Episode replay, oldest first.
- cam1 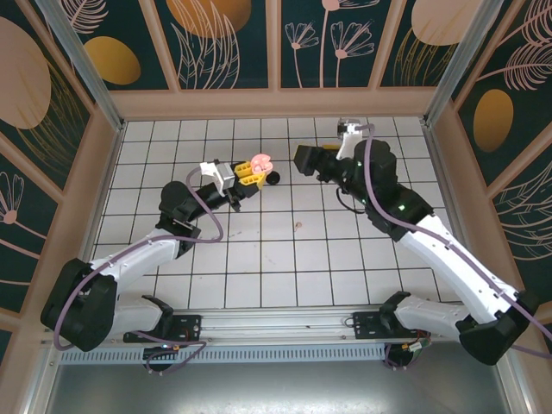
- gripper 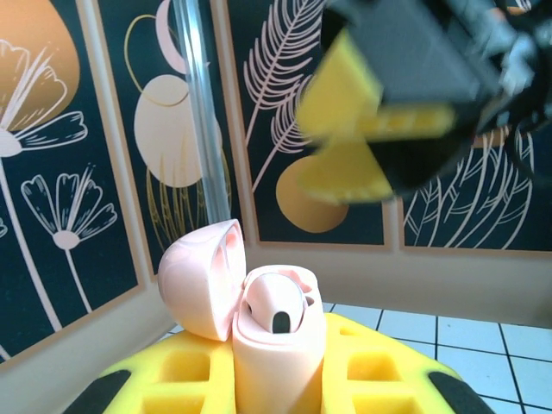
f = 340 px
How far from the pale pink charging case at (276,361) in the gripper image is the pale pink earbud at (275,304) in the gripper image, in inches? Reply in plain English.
The distance separating the pale pink earbud at (275,304) in the gripper image and the pale pink charging case at (276,361) in the gripper image is roughly 0.5 in.
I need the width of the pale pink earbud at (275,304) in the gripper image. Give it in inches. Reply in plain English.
To fit around the pale pink earbud at (275,304) in the gripper image, the fingers should spread 0.5 in.
